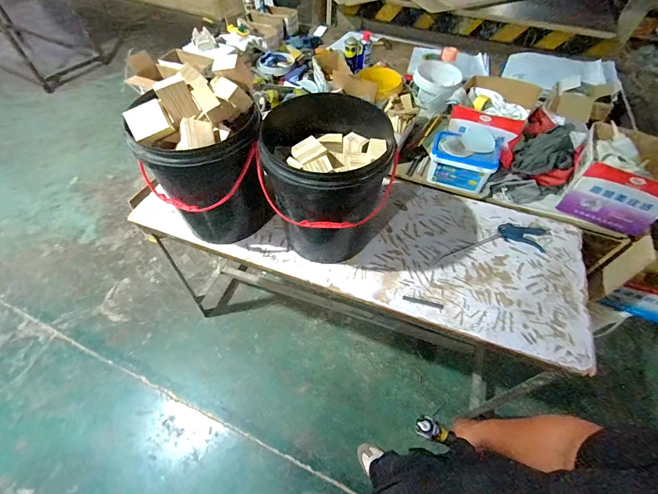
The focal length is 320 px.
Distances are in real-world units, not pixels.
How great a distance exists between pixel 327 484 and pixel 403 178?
1.30 meters

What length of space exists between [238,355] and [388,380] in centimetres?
81.0

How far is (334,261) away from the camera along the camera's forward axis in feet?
3.35

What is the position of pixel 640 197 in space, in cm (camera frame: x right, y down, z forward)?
(96.2, -15.3, 99.5)

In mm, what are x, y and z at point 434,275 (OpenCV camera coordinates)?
(330, 87, 1007)

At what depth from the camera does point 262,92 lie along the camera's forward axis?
148.0cm

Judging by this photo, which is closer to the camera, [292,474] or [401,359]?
[292,474]

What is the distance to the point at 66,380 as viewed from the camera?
1681mm

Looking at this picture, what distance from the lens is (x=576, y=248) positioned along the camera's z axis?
1067 mm

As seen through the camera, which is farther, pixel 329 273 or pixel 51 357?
pixel 51 357

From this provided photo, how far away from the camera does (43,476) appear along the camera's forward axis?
1.45m

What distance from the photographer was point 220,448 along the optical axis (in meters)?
1.45

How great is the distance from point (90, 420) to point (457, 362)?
178.7 centimetres

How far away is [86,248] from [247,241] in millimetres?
1905

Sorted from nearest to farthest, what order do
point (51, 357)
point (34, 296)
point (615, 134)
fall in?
point (615, 134), point (51, 357), point (34, 296)

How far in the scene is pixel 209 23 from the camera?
1754 millimetres

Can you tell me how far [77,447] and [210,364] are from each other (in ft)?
2.18

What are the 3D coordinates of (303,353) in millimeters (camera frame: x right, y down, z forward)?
(-137, 568, 1729)

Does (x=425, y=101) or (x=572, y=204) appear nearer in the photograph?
(x=572, y=204)

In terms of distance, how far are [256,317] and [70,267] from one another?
4.826ft

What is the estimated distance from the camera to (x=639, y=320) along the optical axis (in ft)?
4.49

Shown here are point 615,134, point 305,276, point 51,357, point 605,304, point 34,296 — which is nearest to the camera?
point 305,276

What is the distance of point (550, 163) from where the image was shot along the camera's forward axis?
1.14 m
